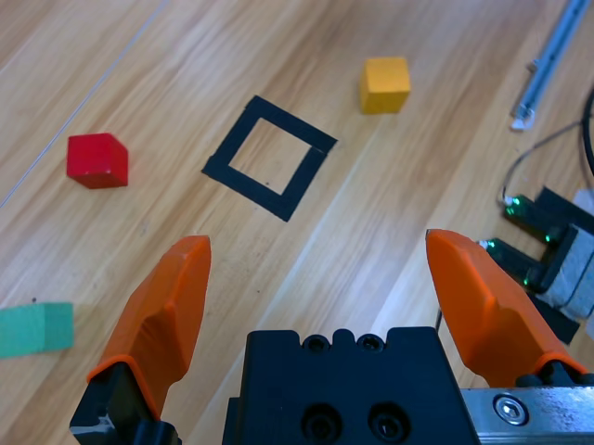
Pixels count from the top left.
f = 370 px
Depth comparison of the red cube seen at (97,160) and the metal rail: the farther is the metal rail.
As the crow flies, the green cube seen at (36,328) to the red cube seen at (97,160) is 15 cm.
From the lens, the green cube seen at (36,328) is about 30 cm away.
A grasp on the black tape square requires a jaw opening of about 10 cm.
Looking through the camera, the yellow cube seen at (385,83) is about 35 cm away.
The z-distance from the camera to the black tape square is 38 cm.
